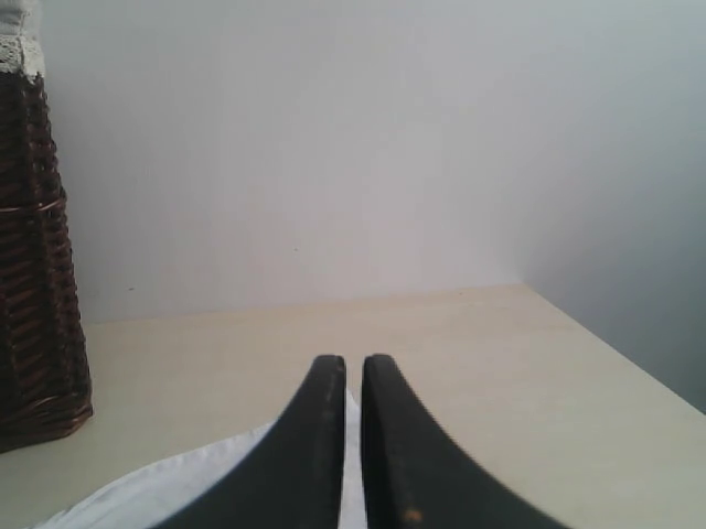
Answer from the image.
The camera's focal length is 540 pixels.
(1) Compute the depth of the spot at pixel (507, 299) in camera coordinates. Answer in cm. Tell me briefly.
Solution: Looks like 75.6 centimetres.
(2) distance from the spot at pixel (72, 304) to the spot at pixel (537, 190), in cm? Tell me briefly.
Solution: About 58.1 centimetres, straight-line.
(3) Estimate the distance between the camera and the spot at pixel (287, 36). Answer in cm. Tell me briefly.
Solution: About 61.2 centimetres from the camera.
(4) Work out how far the spot at pixel (72, 304) is from the camera's viewpoint. Answer in cm. Tell me briefly.
Solution: 47.4 centimetres or so.
(5) Could you check if the spot at pixel (184, 130) is closer to the camera than 30 centimetres? True or false?
Solution: false
(6) For this image, determine the depth of the spot at pixel (247, 206). Answer in cm. Answer in a sentence.
Solution: It's about 67.3 centimetres away.
(7) Compute the norm of the vector from the spot at pixel (184, 130) to the spot at pixel (247, 206). Answer in cm. Answer in a sentence.
Solution: It's about 11.5 centimetres.
